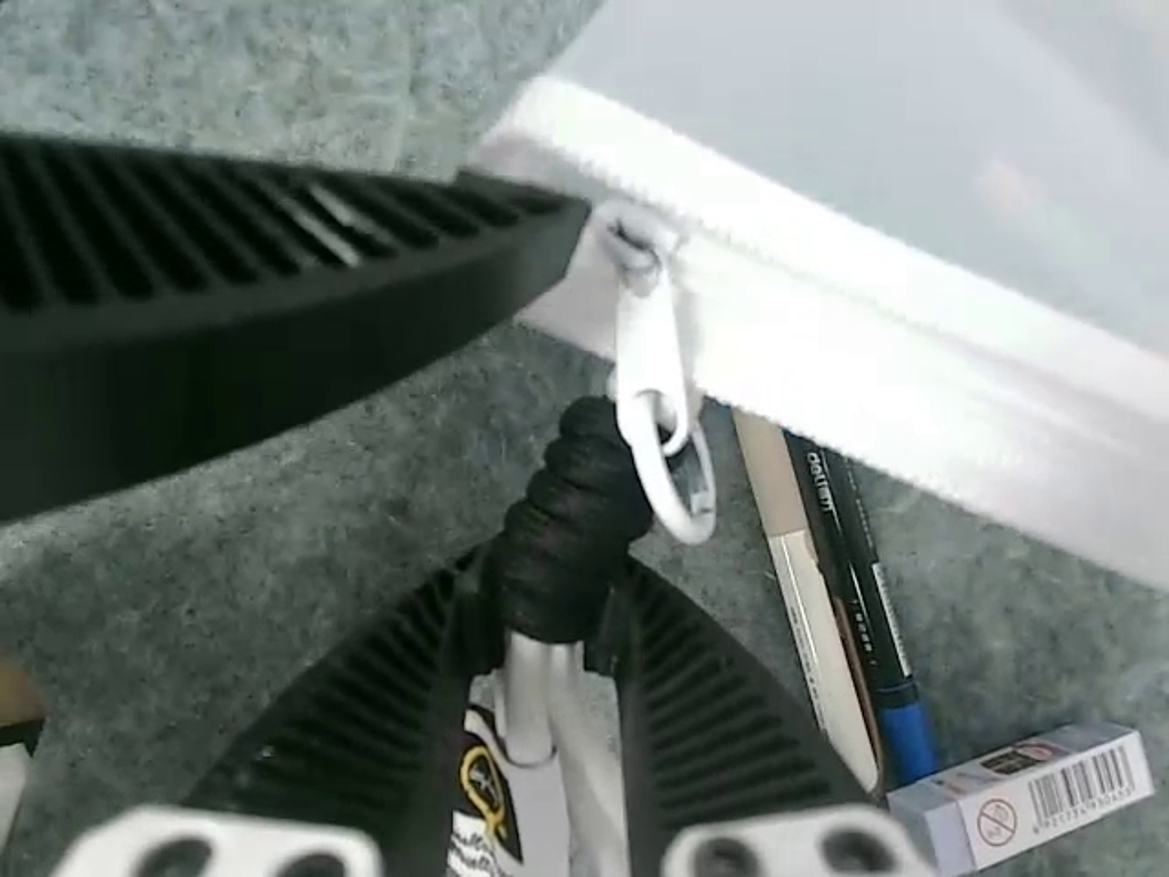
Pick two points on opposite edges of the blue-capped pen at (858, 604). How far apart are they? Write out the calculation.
Real size ≈ 1.1 cm
Edges: (841, 610), (887, 596)
Apparent size = √((887 − 841)² + (610 − 596)²) = 48 px
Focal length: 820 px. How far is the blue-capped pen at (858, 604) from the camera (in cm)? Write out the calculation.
Depth = focal length × real size / apparent size = 820 × 1.1 / 48 = 18.8 cm
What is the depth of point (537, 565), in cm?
11.6
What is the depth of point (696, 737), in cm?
9.3
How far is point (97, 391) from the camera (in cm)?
6.9
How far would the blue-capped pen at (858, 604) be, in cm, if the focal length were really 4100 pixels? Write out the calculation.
Depth = focal length × real size / apparent size = 4100 × 1.1 / 48 = 94.0 cm
